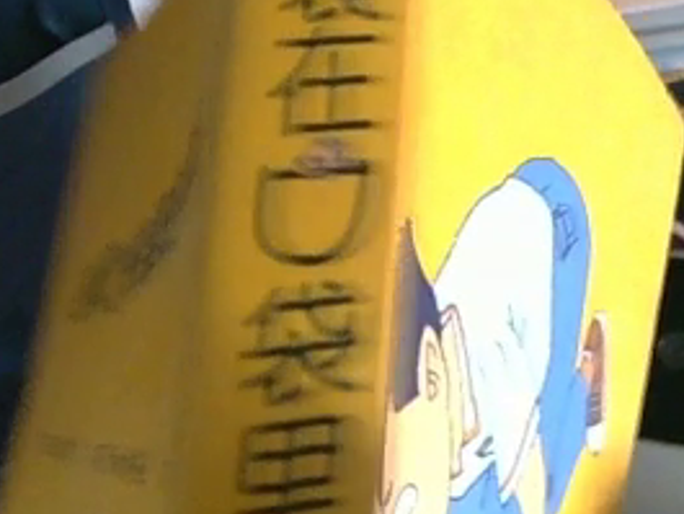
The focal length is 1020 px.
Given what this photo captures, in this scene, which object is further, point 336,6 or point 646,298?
point 646,298

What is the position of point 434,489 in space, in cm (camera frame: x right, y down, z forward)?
(1.0, 2.6, 11.6)

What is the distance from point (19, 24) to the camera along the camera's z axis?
13.54 inches

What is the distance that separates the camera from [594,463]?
0.162 m

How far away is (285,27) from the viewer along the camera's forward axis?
7.6 cm

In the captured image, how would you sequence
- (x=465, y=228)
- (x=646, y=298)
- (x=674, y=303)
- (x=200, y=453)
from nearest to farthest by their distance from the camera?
1. (x=200, y=453)
2. (x=465, y=228)
3. (x=646, y=298)
4. (x=674, y=303)

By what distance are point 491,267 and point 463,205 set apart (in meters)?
0.011

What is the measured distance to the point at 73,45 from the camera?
14.62 inches

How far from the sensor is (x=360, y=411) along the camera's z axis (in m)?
0.071

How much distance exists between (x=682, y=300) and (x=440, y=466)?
0.430ft

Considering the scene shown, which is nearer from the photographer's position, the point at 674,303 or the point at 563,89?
the point at 563,89

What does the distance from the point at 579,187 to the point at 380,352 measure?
0.083m

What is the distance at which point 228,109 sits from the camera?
74 mm

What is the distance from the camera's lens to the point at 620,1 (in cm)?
85.3

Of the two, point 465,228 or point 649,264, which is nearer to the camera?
point 465,228

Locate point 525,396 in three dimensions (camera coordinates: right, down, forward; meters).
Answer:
(0.023, 0.018, 0.136)

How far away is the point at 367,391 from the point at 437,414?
0.045 metres

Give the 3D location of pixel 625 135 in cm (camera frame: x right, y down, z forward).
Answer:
(4.3, -1.9, 16.3)

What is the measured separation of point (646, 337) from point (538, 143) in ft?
0.198

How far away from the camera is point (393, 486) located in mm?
107

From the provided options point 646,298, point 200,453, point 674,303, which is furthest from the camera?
point 674,303

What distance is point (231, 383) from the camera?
6.9 cm
